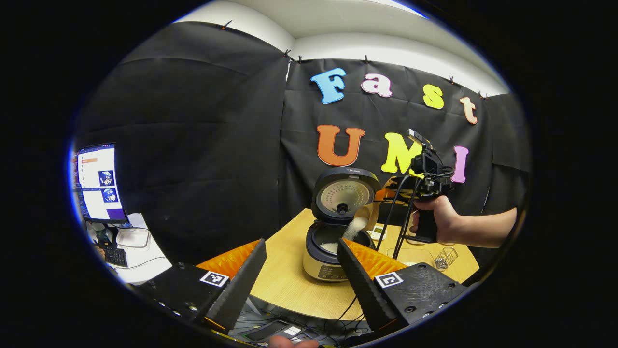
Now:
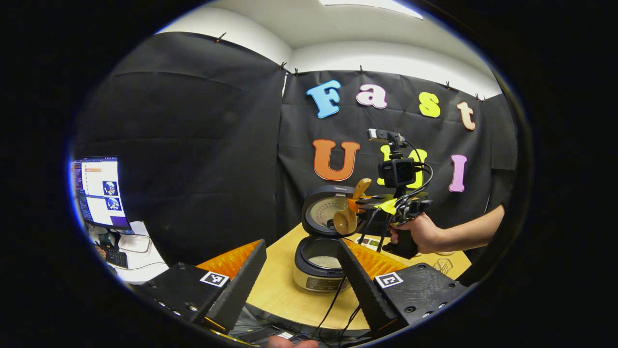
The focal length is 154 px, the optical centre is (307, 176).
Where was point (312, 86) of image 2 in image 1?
[316, 73]
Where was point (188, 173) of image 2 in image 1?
[188, 159]
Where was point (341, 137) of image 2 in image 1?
[346, 122]
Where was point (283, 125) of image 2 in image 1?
[286, 111]
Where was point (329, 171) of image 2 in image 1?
[333, 156]
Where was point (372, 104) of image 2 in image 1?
[377, 92]
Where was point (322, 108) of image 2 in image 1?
[326, 94]
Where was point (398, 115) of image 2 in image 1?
[403, 105]
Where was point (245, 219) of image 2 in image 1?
[248, 207]
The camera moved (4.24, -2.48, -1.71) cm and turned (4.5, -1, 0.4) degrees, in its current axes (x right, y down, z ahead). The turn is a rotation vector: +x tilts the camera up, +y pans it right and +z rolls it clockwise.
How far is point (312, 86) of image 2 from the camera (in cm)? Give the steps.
Match in image 1: (316, 73)
Lens distortion: too large to triangulate
Estimated depth ≈ 99.2 cm
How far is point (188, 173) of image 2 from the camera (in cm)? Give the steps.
Match in image 1: (188, 159)
Lens distortion: too large to triangulate
Estimated depth ≈ 57.2 cm
